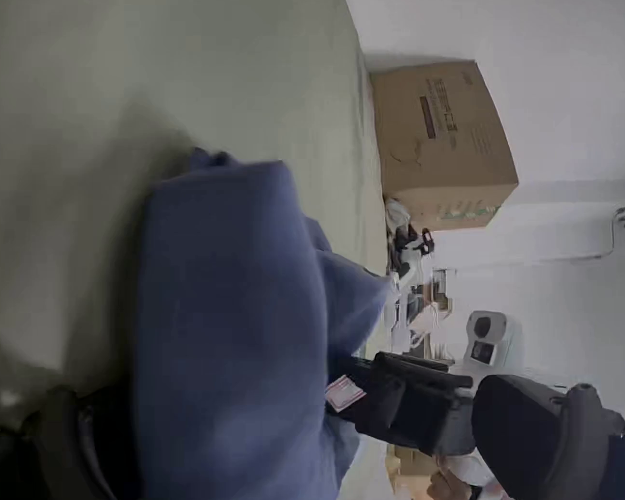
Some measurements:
(1) Please report the distance between the lens and the point at column 430, row 143.
Solution: roughly 859 millimetres
(2) Please report the distance between the lens and the point at column 324, row 182.
Solution: roughly 250 millimetres
(3) Please report the distance between the lens and the point at column 105, row 195.
Solution: roughly 60 millimetres
(4) Please report the distance between the lens and the point at column 555, row 249.
Solution: roughly 2446 millimetres
(5) Please report the distance between the lens and the point at column 448, row 46.
Solution: roughly 812 millimetres
